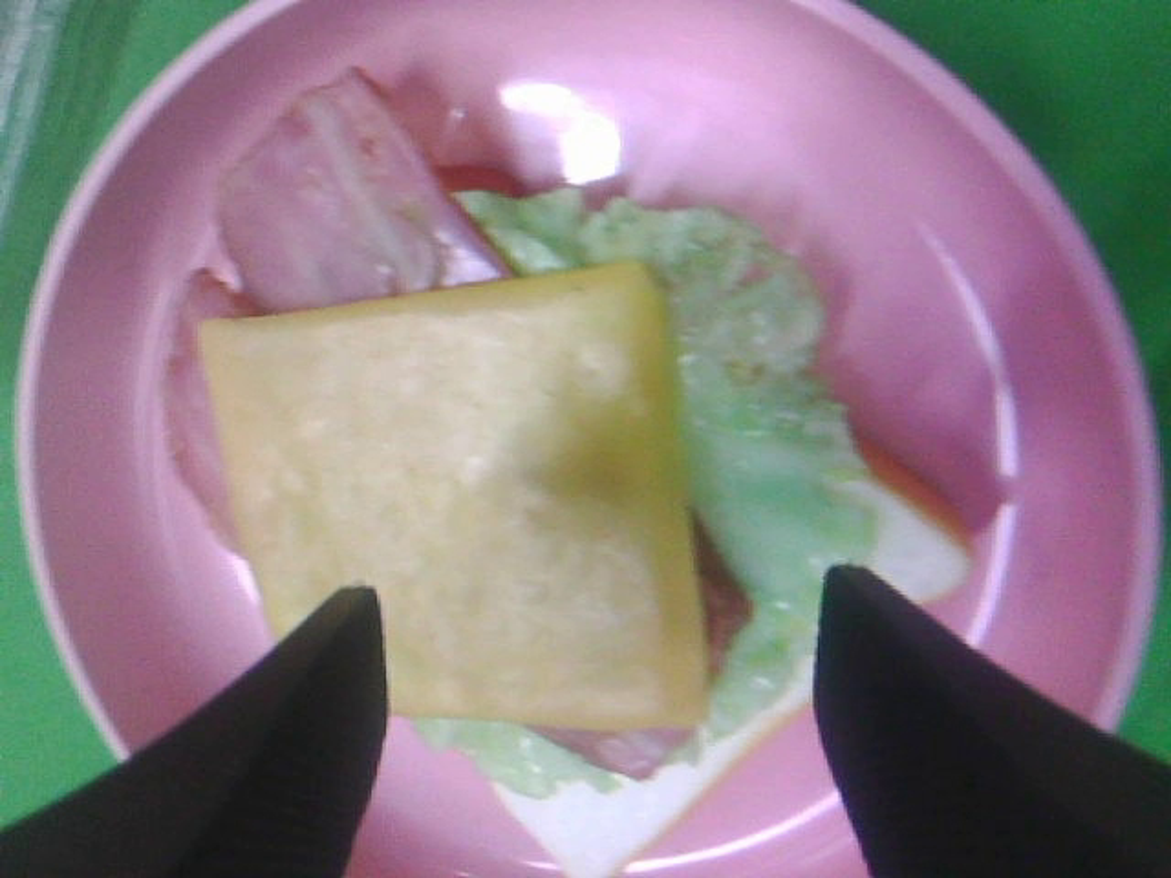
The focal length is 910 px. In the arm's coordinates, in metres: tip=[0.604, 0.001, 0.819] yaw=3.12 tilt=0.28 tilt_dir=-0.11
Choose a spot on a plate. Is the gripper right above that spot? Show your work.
Plate: at (977, 355)
Going straight down, the gripper lands at: (644, 516)
Gap right in the picture ~ 0.052 m
Gap up in the picture ~ 0.026 m
Picture right, in the arm's axes = (cos(yaw), sin(yaw)) = (cos(3.12), sin(3.12)) = (-1.000, 0.022)
Picture up, in the arm's axes = (-sin(yaw), cos(yaw)) = (-0.022, -1.000)
Move = gap right * picture right + gap up * picture up = 0.052 * (-1.000, 0.022) + 0.026 * (-0.022, -1.000) = (-0.053, -0.025) m
New position = tip + move = (0.604, 0.001) + (-0.053, -0.025) = (0.551, -0.024) m
Distance to move = sqrt((-0.053)**2 + (-0.025)**2) = 0.059 m
Lined up (within 0.02 m)? 0.059 >= 0.02, so no
